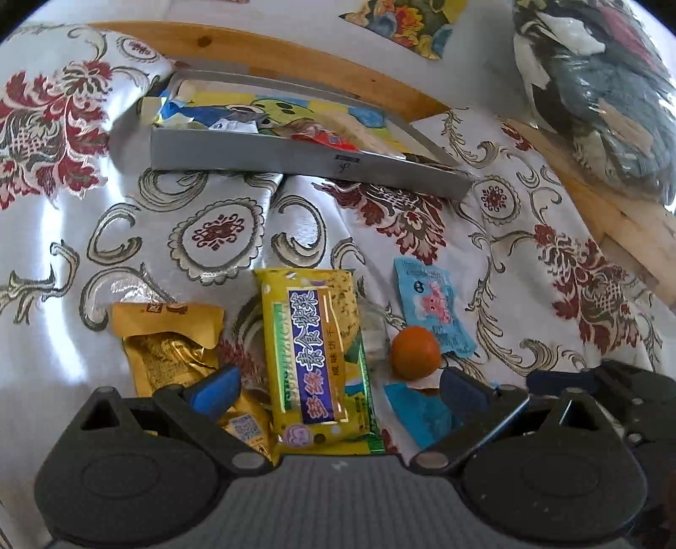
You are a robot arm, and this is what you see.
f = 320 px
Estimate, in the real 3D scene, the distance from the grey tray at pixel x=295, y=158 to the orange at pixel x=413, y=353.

About 18.1 cm

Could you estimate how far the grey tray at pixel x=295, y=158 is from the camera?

About 24.5 cm

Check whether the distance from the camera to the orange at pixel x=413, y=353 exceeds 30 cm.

Nope

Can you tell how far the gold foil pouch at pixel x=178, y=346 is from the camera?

About 13.9 cm

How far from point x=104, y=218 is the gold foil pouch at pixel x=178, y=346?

About 12.2 cm

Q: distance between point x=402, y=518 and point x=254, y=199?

About 21.5 cm

